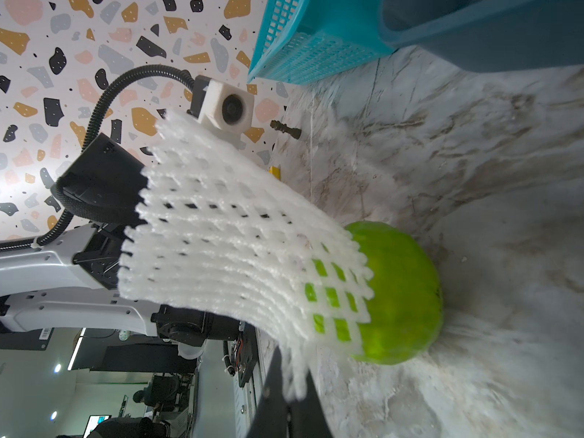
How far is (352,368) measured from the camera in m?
0.192

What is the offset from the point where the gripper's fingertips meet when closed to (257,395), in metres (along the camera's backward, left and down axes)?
(-0.249, 0.047, 0.180)

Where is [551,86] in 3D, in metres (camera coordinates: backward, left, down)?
(-0.117, -0.122, -0.058)

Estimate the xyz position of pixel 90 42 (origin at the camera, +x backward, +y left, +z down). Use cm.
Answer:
(-50.8, 42.5, -34.8)

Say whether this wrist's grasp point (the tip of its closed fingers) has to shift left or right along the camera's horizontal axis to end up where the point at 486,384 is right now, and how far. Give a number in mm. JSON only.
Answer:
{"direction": "right", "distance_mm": 90}

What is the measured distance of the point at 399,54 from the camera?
0.748ft

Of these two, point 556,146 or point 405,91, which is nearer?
point 556,146

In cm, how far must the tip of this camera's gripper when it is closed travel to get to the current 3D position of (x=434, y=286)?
7.8

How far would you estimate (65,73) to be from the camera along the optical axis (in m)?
0.517

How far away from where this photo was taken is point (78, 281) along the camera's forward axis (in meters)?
0.275

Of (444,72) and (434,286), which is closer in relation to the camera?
(434,286)

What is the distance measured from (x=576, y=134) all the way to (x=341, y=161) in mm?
190

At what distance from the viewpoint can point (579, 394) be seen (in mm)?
89

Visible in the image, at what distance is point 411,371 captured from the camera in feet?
0.485

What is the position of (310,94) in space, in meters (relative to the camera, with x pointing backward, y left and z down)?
(-0.432, -0.032, -0.204)

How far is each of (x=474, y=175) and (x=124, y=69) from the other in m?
0.684

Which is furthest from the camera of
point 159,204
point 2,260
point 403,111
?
point 2,260

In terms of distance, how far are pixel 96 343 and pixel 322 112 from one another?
1.082m

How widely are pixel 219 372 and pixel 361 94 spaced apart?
608mm

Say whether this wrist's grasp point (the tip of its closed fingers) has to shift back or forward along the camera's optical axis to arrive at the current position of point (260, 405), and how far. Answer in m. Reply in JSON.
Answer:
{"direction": "back", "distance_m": 0.030}

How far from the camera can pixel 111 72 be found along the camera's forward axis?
53.5cm

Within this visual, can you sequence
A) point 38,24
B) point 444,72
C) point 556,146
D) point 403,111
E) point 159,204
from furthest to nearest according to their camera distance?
point 38,24 > point 403,111 > point 444,72 > point 556,146 > point 159,204

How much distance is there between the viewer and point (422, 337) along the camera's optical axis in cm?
11.6

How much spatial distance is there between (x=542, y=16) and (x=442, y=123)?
0.085m

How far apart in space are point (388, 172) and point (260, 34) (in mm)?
389

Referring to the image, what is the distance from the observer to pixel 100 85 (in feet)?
1.769
